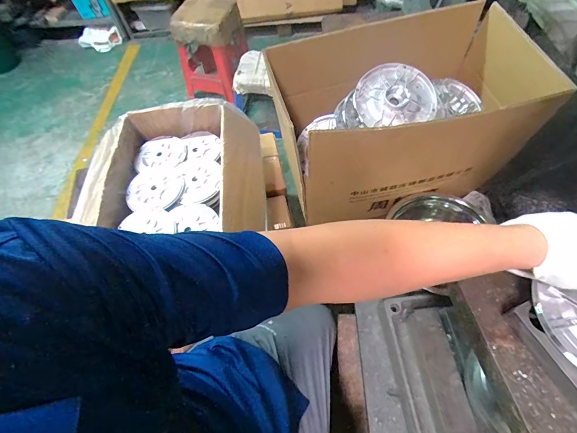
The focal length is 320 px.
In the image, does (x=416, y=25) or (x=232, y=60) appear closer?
(x=416, y=25)

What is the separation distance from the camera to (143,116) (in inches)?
32.33

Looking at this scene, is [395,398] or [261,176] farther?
[261,176]

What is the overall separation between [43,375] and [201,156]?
703 mm

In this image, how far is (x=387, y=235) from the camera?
1.022 feet

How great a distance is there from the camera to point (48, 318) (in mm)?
187

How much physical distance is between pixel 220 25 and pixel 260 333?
1.62 meters

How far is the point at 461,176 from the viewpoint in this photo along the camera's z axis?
2.267 feet

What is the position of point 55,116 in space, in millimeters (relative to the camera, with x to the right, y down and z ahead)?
(-1488, -636, 2059)

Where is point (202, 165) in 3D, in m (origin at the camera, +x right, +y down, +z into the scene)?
(-0.215, -0.127, 0.808)

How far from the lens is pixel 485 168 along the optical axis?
2.290 ft

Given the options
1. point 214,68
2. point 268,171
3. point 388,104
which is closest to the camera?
point 388,104

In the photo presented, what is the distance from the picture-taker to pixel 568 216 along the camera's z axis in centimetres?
33.4

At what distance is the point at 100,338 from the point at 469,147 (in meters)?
0.63

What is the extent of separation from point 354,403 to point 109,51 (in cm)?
259.6

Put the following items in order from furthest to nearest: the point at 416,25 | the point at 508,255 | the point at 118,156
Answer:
the point at 118,156, the point at 416,25, the point at 508,255

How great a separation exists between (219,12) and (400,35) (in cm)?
128.1

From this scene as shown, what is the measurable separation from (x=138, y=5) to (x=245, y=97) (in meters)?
1.30

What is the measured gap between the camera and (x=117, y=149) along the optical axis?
0.75 m

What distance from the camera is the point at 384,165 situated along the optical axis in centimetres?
60.6

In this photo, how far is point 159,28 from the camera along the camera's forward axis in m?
2.40

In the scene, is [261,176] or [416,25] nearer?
[416,25]

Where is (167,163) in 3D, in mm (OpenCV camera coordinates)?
(-311, -135, 827)
